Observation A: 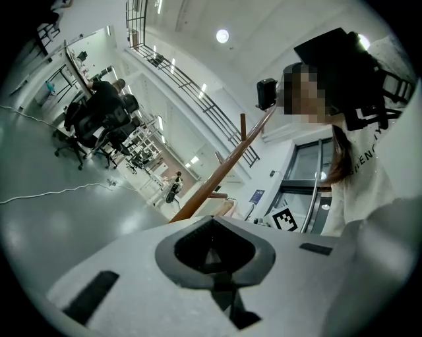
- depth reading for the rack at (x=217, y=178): 28 cm
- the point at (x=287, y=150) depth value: 282 cm
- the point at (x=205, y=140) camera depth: 327 cm
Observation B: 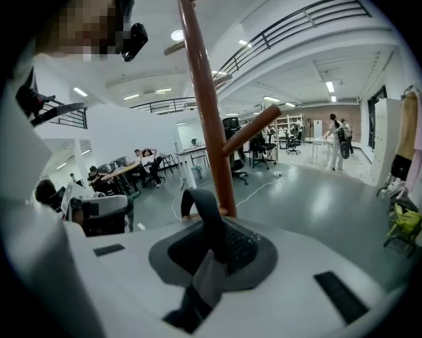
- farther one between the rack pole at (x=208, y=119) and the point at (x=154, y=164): The point at (x=154, y=164)
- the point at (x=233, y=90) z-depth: 307 cm
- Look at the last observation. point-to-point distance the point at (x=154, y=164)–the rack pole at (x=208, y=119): 280 cm
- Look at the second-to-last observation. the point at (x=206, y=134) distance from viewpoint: 309 cm
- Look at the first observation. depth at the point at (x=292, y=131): 290 cm
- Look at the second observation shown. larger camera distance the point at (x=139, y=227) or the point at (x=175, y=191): The point at (x=175, y=191)
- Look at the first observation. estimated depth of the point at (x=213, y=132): 310 cm
